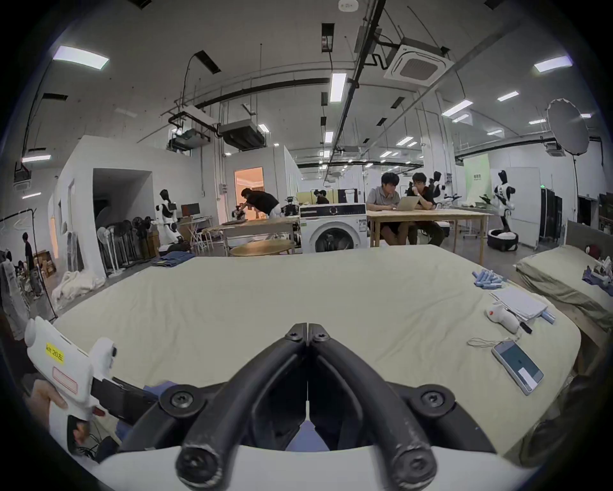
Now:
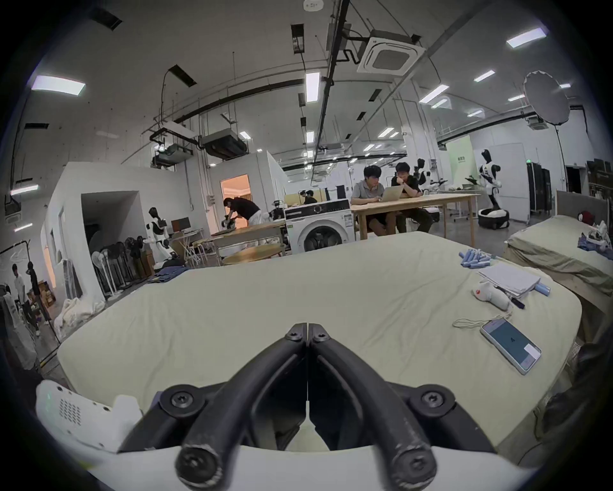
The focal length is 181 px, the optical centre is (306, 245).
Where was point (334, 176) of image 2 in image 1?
[347, 179]
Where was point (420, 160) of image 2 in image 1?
[436, 173]
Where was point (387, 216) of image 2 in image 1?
[400, 225]
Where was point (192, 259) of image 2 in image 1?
[198, 245]
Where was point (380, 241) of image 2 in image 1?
[394, 250]
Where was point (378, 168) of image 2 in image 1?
[395, 176]
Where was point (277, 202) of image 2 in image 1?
[291, 198]
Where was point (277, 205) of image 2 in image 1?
[290, 201]
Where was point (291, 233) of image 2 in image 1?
[304, 231]
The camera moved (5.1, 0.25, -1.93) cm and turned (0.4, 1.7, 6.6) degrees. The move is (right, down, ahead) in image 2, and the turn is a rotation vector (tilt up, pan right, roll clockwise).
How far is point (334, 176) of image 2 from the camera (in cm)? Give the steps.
In image 1: (347, 179)
Lens distortion: small
Corrected for the turn = (347, 179) rotated by (-0.4, -1.7, -6.6) degrees = (334, 177)
Parallax in y = 177 - 176 = 1 px, too small to triangulate
Estimated depth ≈ 809.5 cm
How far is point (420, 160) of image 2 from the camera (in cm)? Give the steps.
In image 1: (436, 173)
Lens distortion: too large to triangulate
Estimated depth ≈ 342.4 cm
